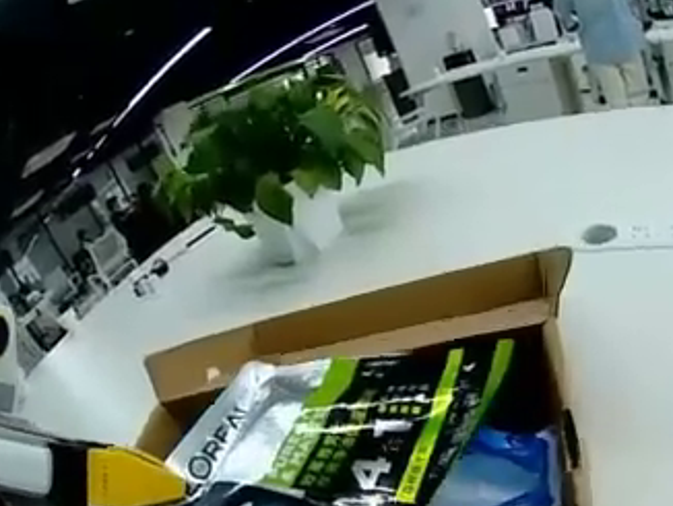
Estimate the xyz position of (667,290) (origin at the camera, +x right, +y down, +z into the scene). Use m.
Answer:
(0.266, 0.020, 0.278)

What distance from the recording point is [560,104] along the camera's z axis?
103.61 inches

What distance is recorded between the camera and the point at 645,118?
2.158 feet

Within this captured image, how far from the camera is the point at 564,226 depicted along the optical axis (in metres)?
0.440

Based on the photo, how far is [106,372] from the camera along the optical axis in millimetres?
760

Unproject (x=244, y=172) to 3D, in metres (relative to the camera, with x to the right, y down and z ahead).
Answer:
(-0.131, -0.116, 0.602)

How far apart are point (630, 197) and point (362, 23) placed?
5915 mm

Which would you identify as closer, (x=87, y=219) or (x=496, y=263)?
(x=496, y=263)

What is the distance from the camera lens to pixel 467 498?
0.163m

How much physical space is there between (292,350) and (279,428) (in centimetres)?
25.3

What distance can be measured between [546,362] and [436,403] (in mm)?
74

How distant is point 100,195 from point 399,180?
20.126 feet

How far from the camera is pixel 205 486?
0.166 meters

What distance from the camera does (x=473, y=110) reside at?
4.277 m

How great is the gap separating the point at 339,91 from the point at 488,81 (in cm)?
410.6

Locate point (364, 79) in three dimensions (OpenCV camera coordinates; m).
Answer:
(0.300, -2.423, 5.722)

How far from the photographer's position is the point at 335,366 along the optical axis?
0.195m

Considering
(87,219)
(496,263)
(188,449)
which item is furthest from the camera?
(87,219)

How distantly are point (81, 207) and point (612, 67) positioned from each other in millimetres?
6393

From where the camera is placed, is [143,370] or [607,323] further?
[143,370]

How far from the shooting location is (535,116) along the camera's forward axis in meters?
2.791

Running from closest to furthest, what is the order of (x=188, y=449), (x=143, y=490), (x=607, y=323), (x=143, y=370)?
(x=143, y=490) → (x=188, y=449) → (x=607, y=323) → (x=143, y=370)

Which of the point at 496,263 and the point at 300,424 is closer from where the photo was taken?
the point at 300,424
